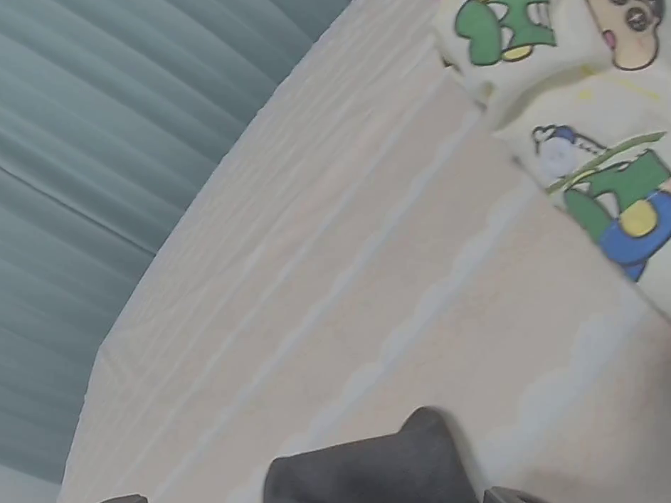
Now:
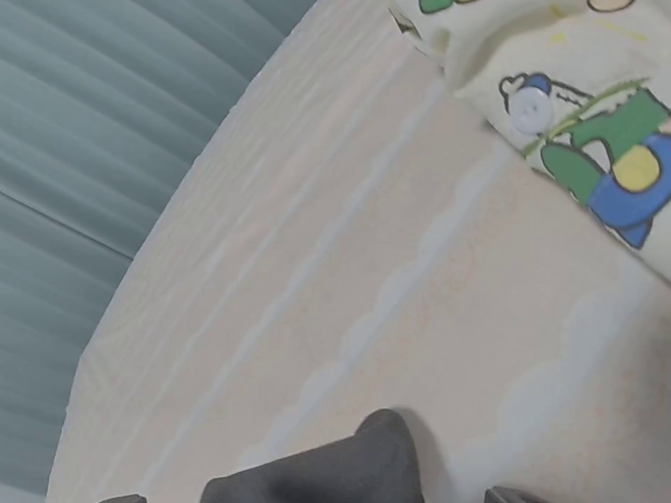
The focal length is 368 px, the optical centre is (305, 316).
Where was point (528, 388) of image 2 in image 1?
[543, 390]
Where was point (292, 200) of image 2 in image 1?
[330, 210]
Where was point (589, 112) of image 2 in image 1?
[605, 163]
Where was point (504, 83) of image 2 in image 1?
[536, 132]
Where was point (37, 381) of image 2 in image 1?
[52, 368]
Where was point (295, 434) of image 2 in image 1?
[338, 424]
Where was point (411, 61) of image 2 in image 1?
[446, 87]
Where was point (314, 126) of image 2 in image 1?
[350, 140]
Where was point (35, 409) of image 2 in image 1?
[49, 396]
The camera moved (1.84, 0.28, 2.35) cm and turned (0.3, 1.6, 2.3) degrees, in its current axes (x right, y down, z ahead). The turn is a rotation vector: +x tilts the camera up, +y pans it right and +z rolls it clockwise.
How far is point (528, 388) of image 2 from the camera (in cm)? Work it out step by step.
In image 1: (543, 390)
Lens distortion: too large to triangulate
Estimated depth ≈ 9.6 cm
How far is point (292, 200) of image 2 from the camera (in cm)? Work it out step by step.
In image 1: (330, 210)
Lens distortion: small
Corrected for the turn = (330, 210) rotated by (-0.3, -1.6, -2.3) degrees = (315, 212)
Disparity in x = 315 - 292 = 23 px
Pixels from centre = 315 - 305 = 10 px
Depth = (focal length · move right - pixels from centre · move ahead) / disparity = (368 · 1.84 - 10 · 2.35) / 23 = (677.12 - 23.5) / 23 = 653.62 / 23 = 28.4 cm
